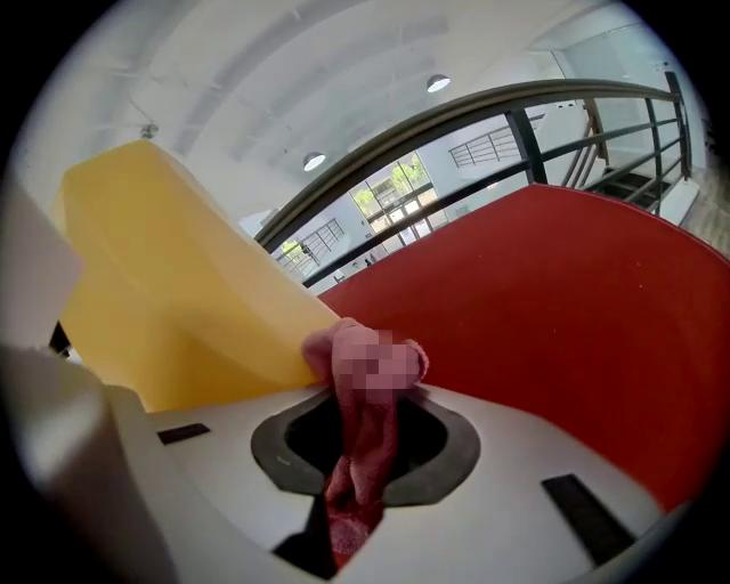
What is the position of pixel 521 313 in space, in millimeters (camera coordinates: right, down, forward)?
(143, 19, 128)

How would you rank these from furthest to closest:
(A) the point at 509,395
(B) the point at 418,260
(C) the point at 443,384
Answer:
(B) the point at 418,260 > (C) the point at 443,384 > (A) the point at 509,395

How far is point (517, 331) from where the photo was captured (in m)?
0.12

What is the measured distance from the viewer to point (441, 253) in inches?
10.76

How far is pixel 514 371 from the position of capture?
102 millimetres

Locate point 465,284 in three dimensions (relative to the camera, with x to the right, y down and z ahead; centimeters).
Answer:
(12.0, -1.0, 19.5)

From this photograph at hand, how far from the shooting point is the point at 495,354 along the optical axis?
12.0 cm

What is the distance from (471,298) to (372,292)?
170 mm

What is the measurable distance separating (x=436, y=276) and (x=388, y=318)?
0.09 meters

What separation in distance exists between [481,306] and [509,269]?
62mm

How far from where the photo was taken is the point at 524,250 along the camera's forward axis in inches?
6.74

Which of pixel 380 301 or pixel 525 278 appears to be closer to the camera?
pixel 525 278

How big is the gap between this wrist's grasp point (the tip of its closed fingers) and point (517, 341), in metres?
0.13

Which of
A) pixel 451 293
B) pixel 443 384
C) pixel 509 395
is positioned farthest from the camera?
pixel 451 293

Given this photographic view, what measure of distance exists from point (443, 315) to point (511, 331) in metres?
0.07

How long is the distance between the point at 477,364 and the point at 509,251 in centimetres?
15.9

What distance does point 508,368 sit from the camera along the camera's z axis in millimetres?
106

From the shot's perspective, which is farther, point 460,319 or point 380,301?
point 380,301

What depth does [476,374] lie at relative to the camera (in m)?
0.12

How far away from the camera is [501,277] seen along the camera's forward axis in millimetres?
168

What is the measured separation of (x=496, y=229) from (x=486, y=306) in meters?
0.16

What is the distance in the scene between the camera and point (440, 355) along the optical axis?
150 mm

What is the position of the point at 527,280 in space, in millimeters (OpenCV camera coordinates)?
(170, -14, 145)

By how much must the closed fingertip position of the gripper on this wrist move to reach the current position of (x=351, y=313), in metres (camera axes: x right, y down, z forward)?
(-0.021, -0.018, 0.185)

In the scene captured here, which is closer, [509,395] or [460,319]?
[509,395]
